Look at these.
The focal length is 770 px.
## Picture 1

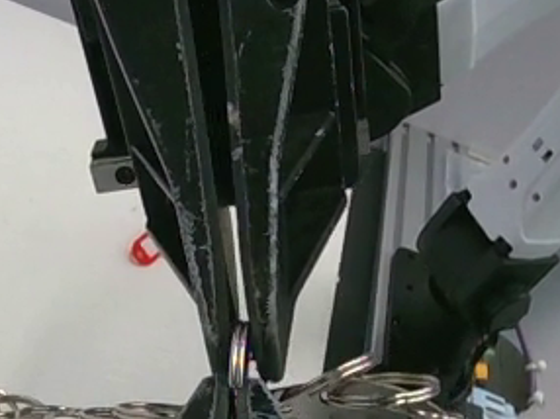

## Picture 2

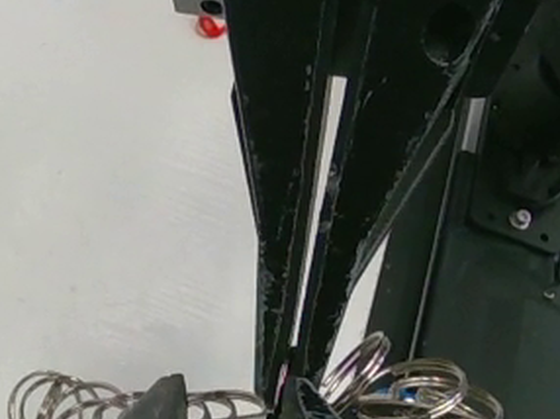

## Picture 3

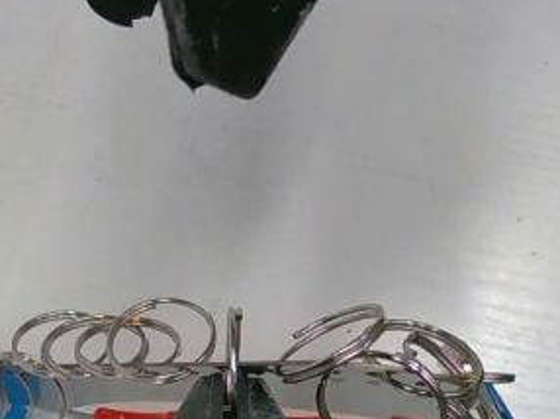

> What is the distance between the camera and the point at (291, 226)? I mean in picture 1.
170mm
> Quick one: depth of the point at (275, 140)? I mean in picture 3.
269mm
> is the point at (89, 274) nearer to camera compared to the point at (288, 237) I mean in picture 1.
No
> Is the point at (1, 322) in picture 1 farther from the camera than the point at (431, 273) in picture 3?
Yes
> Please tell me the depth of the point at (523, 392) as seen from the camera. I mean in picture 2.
479mm
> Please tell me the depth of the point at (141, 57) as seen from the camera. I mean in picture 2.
529mm
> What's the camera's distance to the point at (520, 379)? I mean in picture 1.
650mm
